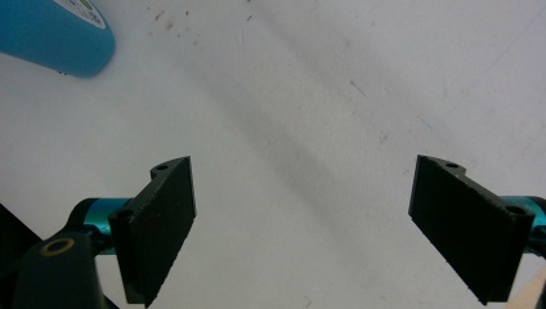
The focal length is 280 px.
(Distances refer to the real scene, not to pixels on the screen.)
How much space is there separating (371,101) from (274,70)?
71 millimetres

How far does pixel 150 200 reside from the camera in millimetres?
70

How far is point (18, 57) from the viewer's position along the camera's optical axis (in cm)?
14.0

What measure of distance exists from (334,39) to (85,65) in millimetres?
166

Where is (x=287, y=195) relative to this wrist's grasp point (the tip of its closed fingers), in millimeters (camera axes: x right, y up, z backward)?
(2, -23, -89)

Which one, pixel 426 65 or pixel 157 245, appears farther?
pixel 426 65

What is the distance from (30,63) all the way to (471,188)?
276mm

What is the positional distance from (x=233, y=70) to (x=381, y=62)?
0.340ft

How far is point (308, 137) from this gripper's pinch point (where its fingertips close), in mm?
90

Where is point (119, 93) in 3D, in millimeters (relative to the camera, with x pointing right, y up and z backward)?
(-112, 44, -202)

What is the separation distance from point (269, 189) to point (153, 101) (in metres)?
0.105

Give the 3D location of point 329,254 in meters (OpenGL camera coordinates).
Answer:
(0.041, -0.073, -0.202)

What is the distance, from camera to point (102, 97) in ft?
0.666

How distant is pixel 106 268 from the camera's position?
0.690ft

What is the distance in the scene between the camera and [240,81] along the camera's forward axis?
19.8 centimetres

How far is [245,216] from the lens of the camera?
20.3cm

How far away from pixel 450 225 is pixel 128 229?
0.289ft

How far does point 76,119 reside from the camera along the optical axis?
205mm

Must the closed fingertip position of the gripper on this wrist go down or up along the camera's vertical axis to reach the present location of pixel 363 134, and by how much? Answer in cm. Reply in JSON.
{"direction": "up", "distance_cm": 2.0}

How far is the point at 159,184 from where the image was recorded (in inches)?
3.06

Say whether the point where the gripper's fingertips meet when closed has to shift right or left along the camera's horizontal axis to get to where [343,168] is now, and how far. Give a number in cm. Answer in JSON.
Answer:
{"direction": "right", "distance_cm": 4.1}

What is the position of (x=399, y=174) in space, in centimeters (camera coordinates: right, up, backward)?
(9.0, -1.4, -19.7)

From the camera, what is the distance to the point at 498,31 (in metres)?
0.190

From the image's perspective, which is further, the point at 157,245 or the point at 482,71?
the point at 482,71

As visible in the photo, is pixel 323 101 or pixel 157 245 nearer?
pixel 157 245
